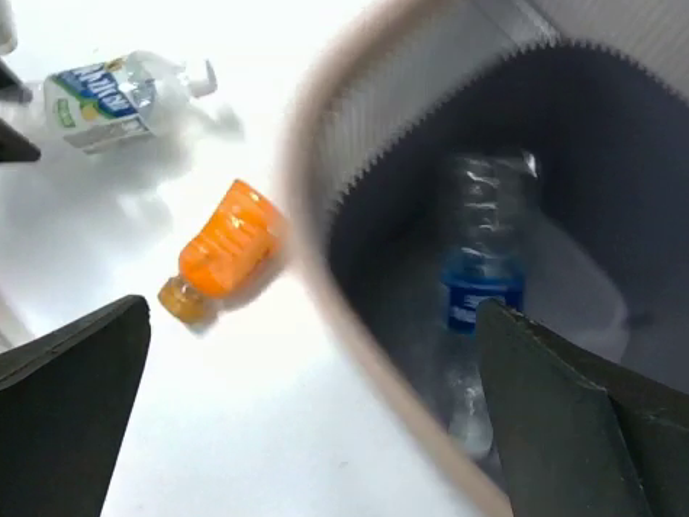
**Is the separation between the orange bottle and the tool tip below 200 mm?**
no

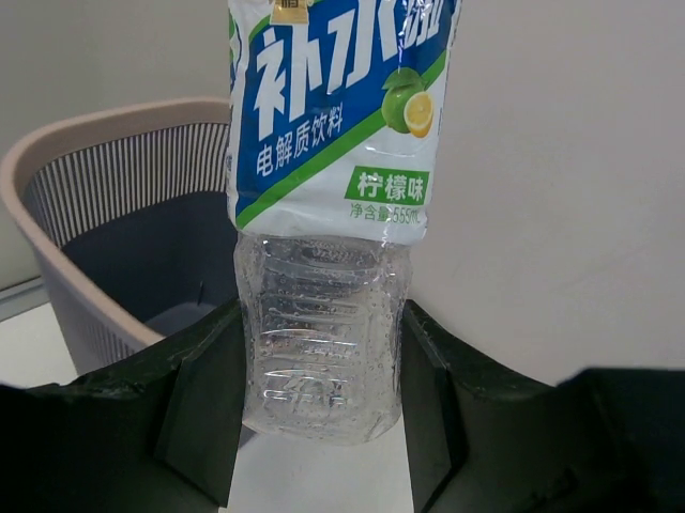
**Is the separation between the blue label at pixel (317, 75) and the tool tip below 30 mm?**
no

